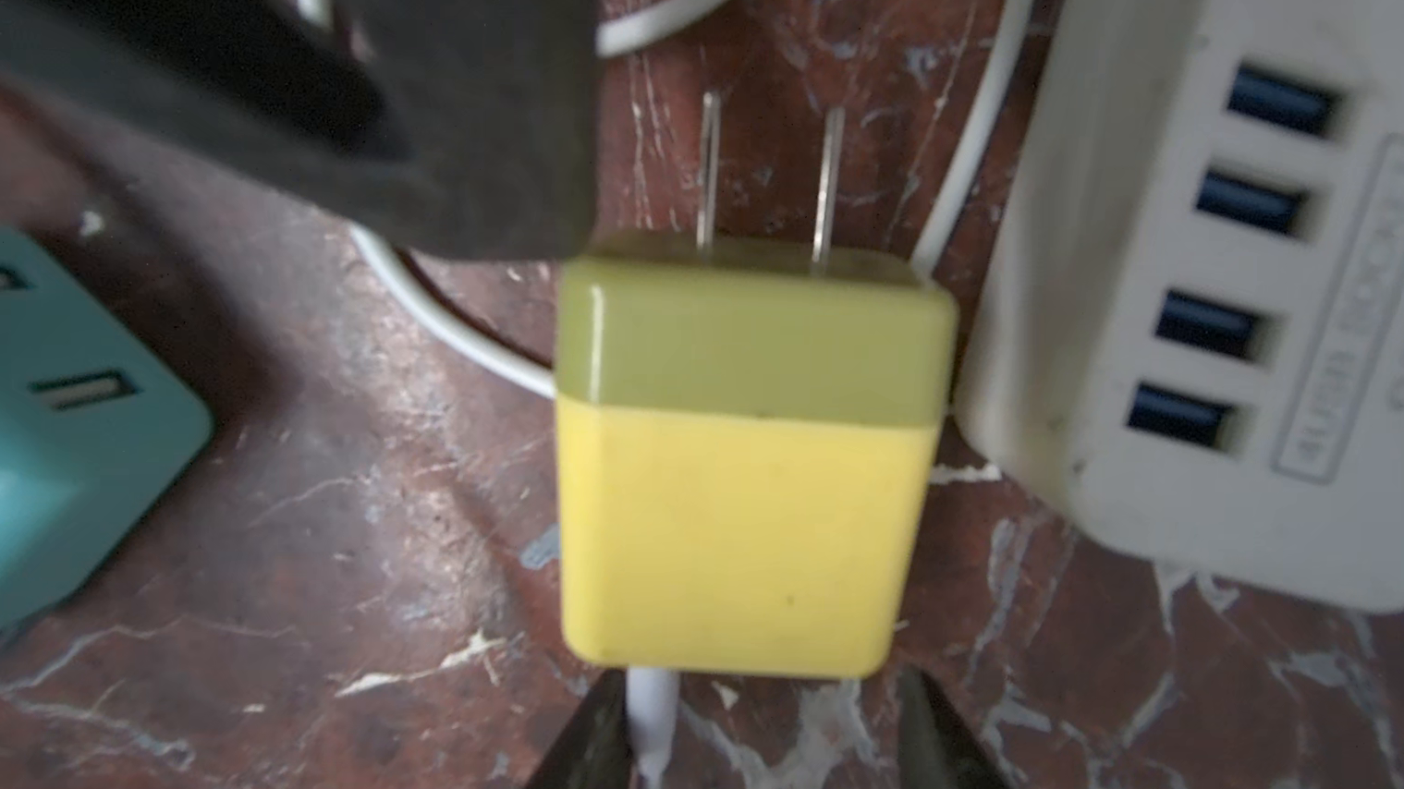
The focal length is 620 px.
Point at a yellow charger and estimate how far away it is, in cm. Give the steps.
Pixel: (747, 475)
Opposite edges: (555, 374), (946, 396)
Span in pixels = sqrt((946 - 555)^2 + (396 - 374)^2) = 392 px
Real span: about 4.0 cm
Distance from the camera = focal length * real span / span in pixels = 620 * 4.0 / 392 = 6.3 cm
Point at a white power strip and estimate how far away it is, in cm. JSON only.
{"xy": [1333, 282], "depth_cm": 6.4}
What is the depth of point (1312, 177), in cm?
6.3
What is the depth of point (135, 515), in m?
0.09
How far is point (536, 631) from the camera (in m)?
0.10
